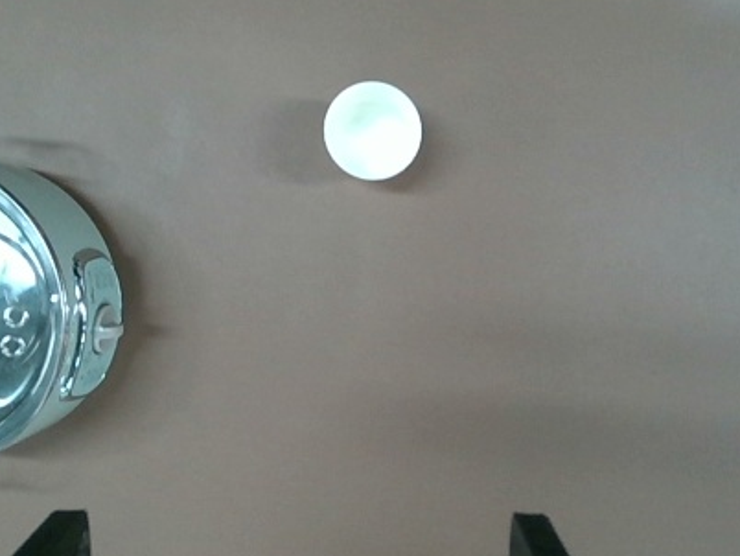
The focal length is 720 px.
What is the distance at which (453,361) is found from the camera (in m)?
0.663

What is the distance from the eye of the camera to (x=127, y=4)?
63.5 centimetres

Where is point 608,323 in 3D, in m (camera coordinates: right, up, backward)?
(0.220, -0.042, -0.667)

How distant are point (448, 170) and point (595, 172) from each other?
0.443 ft

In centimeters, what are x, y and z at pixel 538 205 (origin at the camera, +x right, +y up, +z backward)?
(15.3, 6.6, -65.9)

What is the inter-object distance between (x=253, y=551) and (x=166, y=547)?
0.082 m

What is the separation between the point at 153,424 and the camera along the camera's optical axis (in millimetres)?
656

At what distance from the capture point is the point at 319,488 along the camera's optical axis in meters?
0.665

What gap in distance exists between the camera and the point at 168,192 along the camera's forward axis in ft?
2.117

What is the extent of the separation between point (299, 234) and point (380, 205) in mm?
79

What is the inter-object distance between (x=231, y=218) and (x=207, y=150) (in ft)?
0.215

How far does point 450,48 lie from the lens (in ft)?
2.127

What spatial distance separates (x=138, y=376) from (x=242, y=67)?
0.980ft

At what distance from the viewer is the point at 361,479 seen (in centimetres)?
66.6

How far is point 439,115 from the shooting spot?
0.651 metres

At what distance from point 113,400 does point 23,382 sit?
0.351 feet

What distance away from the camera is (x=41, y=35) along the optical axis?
0.633m

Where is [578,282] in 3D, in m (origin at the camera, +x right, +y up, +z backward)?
(0.192, -0.004, -0.664)
